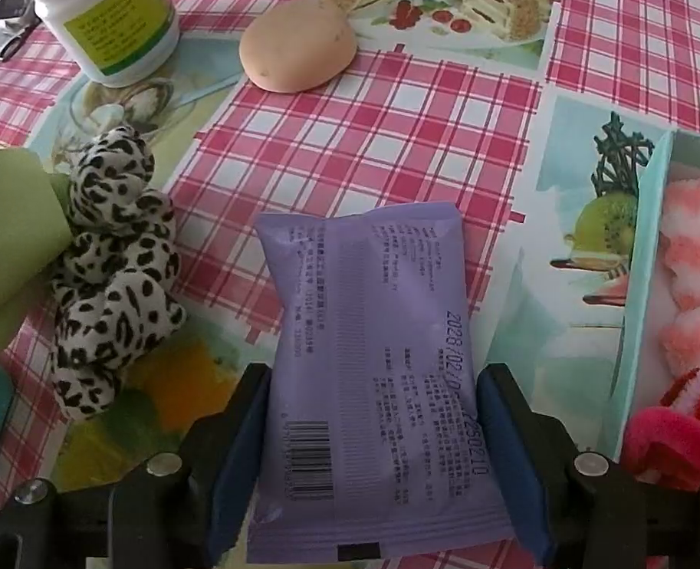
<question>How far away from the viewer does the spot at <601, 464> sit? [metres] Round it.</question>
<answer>around 0.07 meters</answer>
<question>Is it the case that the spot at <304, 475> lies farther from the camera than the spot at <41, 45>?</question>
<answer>no</answer>
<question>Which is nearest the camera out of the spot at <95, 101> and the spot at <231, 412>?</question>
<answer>the spot at <231, 412></answer>
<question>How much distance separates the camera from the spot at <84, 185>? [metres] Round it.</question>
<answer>around 0.12 meters</answer>
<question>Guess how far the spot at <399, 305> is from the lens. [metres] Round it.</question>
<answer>around 0.12 meters</answer>
